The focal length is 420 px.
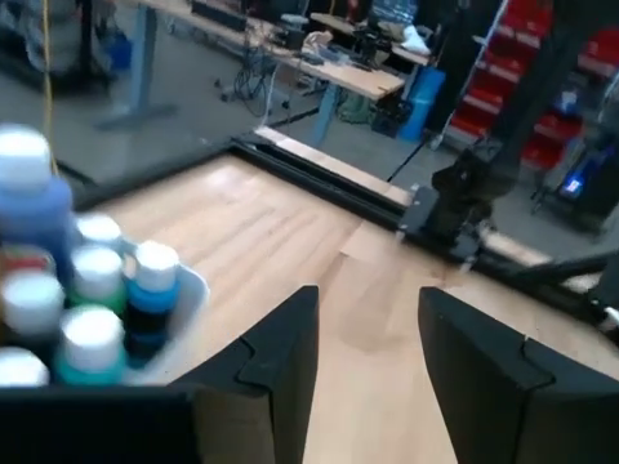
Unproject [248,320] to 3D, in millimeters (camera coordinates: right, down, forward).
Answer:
(-59, 85, 407)

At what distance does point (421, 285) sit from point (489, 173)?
0.562 feet

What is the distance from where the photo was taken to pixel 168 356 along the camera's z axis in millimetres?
285

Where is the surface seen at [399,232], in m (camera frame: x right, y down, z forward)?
(0.136, 0.001, 0.627)

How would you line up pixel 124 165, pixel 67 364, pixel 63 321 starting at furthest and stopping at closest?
pixel 124 165
pixel 63 321
pixel 67 364

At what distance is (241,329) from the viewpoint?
15.53 inches

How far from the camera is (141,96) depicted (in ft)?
9.09

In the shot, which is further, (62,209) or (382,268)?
(382,268)

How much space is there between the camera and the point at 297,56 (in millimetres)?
2008

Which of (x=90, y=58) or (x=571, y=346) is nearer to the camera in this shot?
(x=571, y=346)

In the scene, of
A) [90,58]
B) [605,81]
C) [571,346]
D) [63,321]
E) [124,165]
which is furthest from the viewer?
[605,81]

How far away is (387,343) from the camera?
17.09 inches

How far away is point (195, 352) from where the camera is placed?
0.36 meters

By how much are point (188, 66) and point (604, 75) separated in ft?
12.47

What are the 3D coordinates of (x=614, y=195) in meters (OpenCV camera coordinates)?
(2.662, -0.322, 3.468)

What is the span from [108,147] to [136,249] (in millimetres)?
2371

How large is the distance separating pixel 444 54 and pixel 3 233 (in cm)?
432.9

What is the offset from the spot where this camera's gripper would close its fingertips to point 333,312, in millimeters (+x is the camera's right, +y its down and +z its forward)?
(10, 67, 343)

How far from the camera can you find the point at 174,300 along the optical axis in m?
0.30

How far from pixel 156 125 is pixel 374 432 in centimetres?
282.4

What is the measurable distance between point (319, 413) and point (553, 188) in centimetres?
439.4

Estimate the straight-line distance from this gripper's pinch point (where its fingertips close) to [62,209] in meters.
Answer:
0.22

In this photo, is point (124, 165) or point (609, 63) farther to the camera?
point (609, 63)

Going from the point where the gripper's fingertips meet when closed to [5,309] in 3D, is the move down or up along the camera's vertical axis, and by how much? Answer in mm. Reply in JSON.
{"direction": "down", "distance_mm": 22}

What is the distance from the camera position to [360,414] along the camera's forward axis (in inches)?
13.80

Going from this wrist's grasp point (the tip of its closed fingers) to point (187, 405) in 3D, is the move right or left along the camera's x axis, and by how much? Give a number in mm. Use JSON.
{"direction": "left", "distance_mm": 27}

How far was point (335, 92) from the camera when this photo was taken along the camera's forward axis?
2247mm
